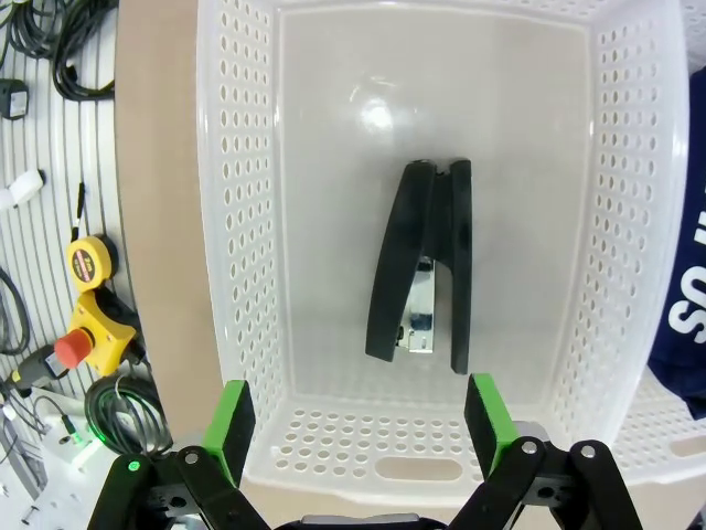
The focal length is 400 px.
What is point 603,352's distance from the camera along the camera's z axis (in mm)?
194

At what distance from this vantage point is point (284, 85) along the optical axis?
21.4 centimetres

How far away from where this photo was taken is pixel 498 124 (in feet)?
0.670

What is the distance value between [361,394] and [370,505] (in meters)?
0.127

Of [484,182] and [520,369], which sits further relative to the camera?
[520,369]

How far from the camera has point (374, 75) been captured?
205 mm

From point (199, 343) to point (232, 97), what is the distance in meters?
0.184

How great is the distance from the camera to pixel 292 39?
202 millimetres

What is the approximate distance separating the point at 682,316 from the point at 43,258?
69.1cm

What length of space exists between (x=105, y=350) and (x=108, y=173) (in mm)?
205

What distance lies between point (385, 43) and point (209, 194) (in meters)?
0.128

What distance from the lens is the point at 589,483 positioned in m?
0.076

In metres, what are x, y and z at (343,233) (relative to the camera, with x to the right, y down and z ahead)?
(-0.006, -0.023, 0.237)

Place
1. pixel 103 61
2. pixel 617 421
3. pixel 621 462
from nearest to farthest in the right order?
1. pixel 617 421
2. pixel 621 462
3. pixel 103 61

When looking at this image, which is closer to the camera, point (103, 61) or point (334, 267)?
point (334, 267)

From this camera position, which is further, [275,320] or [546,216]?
[275,320]

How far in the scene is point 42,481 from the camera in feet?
2.126

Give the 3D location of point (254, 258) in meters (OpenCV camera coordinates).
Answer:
(-0.054, -0.008, 0.213)

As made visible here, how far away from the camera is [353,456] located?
0.758 ft

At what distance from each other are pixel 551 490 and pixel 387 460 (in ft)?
0.504

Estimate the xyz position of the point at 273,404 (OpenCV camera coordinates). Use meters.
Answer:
(-0.053, 0.086, 0.250)

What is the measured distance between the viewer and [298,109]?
21.8 cm

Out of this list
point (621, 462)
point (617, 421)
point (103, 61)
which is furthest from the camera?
point (103, 61)
